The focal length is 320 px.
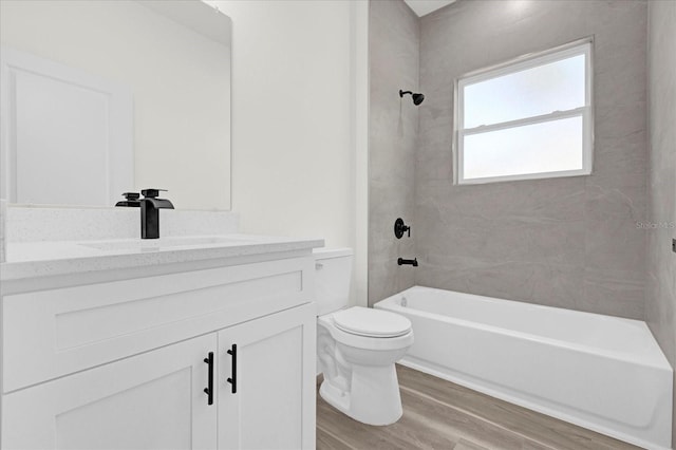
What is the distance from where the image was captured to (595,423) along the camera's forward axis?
154 centimetres

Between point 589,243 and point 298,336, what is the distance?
211 cm

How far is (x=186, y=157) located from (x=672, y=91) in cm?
215

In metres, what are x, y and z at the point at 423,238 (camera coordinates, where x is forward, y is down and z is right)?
(2.91, 0.12, 0.76)

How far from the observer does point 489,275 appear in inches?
100

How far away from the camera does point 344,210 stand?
229 centimetres

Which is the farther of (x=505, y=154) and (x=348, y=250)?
(x=505, y=154)

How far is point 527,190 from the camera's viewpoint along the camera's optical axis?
2385mm

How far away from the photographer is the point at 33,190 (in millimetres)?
1041

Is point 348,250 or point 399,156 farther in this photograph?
point 399,156

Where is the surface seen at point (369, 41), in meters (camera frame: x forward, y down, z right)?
(2.29, -1.29, 0.22)

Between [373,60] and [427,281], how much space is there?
1849mm

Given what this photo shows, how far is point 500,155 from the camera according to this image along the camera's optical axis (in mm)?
2572

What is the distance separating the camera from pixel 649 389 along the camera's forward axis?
1.41 m

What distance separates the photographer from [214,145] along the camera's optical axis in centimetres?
150

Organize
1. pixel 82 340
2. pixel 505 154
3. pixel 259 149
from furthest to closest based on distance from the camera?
pixel 505 154, pixel 259 149, pixel 82 340

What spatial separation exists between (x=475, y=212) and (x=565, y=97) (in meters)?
1.00

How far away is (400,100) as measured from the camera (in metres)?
2.65

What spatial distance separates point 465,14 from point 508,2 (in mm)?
318

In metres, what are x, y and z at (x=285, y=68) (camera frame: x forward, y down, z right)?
(1.85, -0.89, -0.30)

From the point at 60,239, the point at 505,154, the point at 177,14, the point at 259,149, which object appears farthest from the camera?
the point at 505,154

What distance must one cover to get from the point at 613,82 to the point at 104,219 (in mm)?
2893

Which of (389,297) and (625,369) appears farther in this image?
(389,297)
